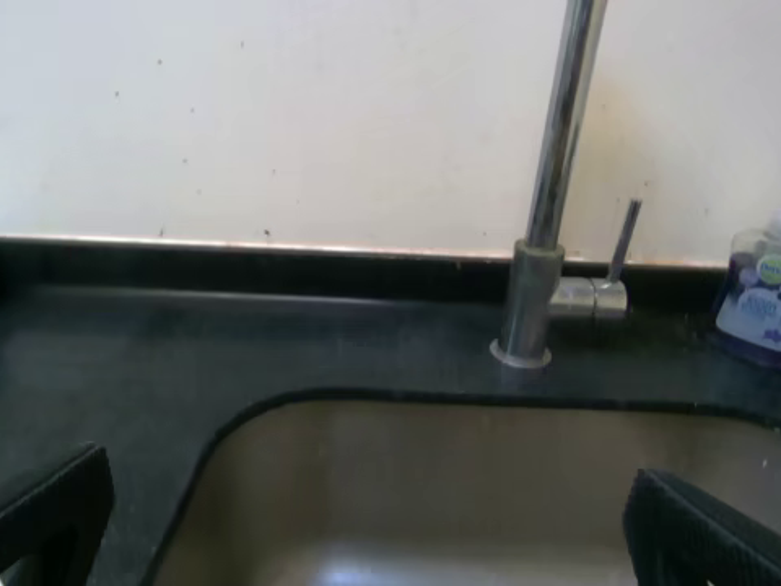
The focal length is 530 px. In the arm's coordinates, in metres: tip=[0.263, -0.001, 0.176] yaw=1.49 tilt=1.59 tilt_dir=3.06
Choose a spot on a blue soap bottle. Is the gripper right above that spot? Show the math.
Blue soap bottle: pixel (776, 293)
Going straight down, the gripper lands: below the picture
Offset right in the picture ~ 0.313 m
Offset up in the picture ~ 0.300 m
Picture right, in the arm's axes = (cos(yaw), sin(yaw)) = (cos(1.49), sin(1.49)) = (0.081, 0.997)
Picture up, in the arm's axes = (-sin(yaw), cos(yaw)) = (-0.997, 0.081)
Move = offset right * picture right + offset up * picture up = 0.313 * (0.081, 0.997) + 0.300 * (-0.997, 0.081) = (-0.274, 0.336) m
Goal = tip + move = (0.263, -0.001) + (-0.274, 0.336) = (-0.011, 0.335) m
Distance to move = sqrt((-0.274)**2 + 0.336**2) = 0.434 m
Lined up (within 0.02 m)? 0.434 >= 0.02, so no
